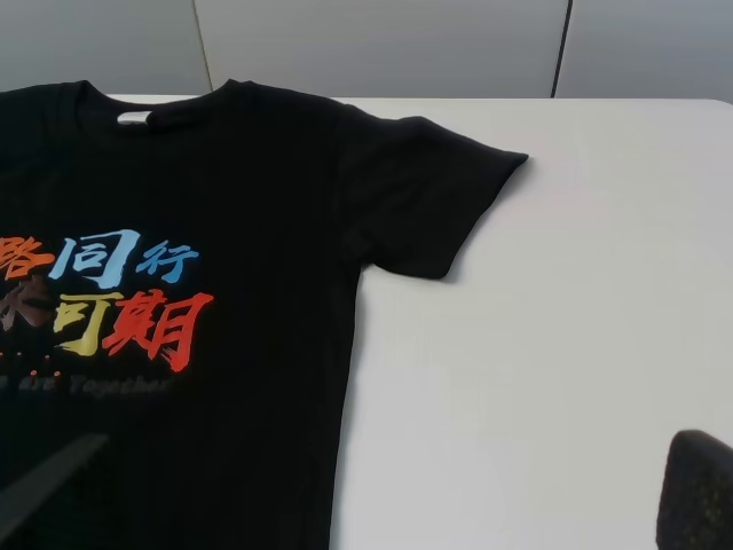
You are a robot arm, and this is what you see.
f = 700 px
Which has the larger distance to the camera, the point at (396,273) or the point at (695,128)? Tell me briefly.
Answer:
Probably the point at (695,128).
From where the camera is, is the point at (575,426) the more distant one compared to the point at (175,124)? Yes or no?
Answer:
no
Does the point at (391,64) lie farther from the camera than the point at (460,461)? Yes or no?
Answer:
yes
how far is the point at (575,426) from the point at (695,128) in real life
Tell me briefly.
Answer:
Around 35.6cm.
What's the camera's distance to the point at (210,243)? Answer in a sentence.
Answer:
The point at (210,243) sits about 53.4cm away.
